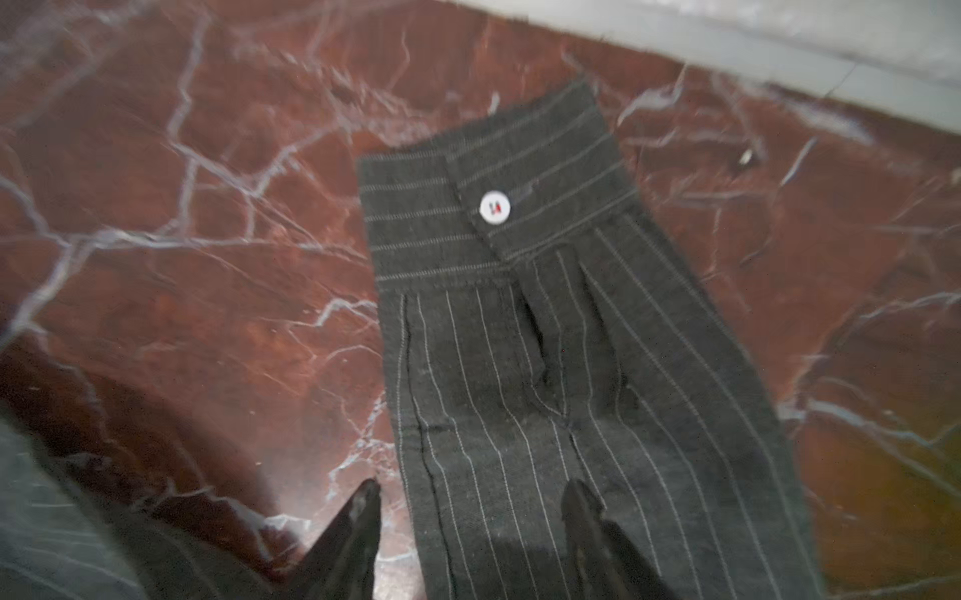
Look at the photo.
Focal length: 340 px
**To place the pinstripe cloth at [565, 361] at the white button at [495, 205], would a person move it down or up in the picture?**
up

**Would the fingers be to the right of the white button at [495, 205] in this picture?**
no

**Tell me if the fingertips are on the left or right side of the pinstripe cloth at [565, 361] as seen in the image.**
left

